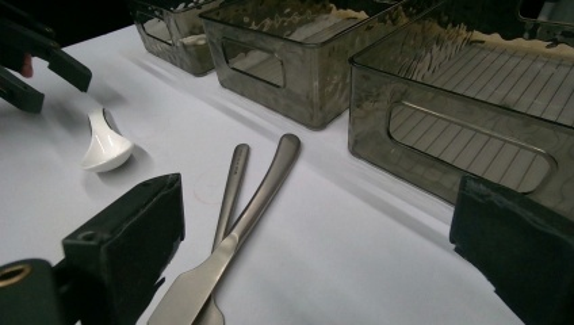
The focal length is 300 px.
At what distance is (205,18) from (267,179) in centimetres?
17.1

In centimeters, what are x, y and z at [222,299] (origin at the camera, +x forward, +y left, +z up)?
(16.0, 3.5, -7.5)

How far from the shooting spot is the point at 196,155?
0.822ft

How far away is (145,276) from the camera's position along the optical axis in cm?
6.9

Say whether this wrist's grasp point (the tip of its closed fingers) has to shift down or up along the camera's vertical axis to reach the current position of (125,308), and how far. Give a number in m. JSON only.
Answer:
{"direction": "down", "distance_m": 0.025}

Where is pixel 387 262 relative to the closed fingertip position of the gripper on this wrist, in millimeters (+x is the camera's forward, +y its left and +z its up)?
(52, -48, -49)

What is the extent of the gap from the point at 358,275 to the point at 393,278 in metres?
0.019

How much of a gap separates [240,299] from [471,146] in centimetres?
19.6

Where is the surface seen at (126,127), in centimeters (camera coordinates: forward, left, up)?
(29.3, 16.0, 3.5)

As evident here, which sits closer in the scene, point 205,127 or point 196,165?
point 196,165

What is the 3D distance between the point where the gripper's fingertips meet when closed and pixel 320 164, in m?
0.115

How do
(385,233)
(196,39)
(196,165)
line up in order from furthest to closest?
1. (196,39)
2. (196,165)
3. (385,233)

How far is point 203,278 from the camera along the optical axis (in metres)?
0.169

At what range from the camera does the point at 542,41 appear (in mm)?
306

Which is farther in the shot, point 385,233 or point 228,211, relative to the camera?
point 228,211

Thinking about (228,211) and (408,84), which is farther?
(228,211)

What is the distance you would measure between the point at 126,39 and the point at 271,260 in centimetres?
47.6

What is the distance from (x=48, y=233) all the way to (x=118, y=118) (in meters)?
0.139

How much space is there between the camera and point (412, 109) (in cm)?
16.7

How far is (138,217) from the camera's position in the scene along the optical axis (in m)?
0.066

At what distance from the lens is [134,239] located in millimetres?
65

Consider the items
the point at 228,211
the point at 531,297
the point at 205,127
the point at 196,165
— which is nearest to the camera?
the point at 531,297

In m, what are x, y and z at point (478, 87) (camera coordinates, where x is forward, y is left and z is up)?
(0.278, -0.183, 0.072)

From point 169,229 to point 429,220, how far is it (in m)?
0.158

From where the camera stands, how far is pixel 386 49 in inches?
8.31

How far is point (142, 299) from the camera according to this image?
6.8cm

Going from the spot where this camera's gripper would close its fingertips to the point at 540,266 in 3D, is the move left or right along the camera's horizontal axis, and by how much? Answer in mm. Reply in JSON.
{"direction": "right", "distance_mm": 44}
